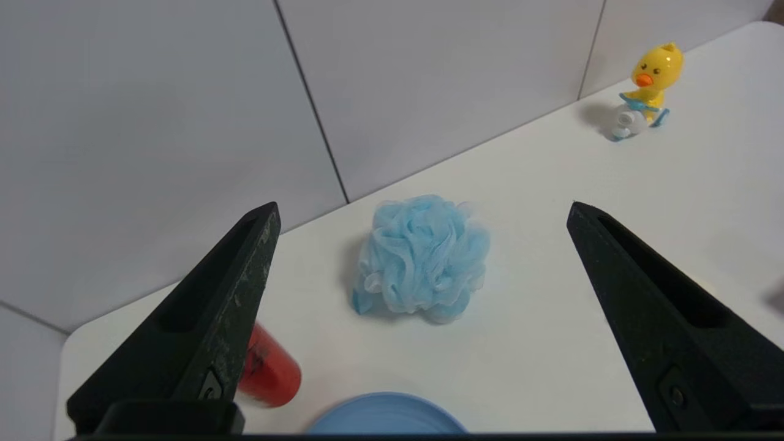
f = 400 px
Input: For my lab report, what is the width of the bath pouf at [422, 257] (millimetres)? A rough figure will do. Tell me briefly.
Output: The breadth of the bath pouf at [422, 257] is about 133 mm.
